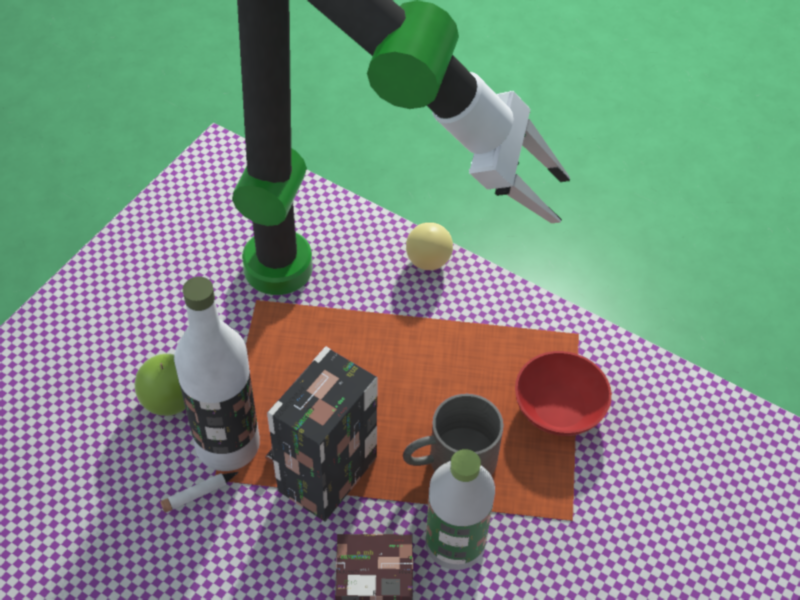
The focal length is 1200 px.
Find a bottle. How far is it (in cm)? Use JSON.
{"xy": [215, 383], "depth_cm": 124.4}
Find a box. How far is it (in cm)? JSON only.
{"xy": [324, 433], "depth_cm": 122.4}
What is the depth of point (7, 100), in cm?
301.5
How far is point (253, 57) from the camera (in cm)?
124.4
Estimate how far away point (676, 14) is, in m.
3.260
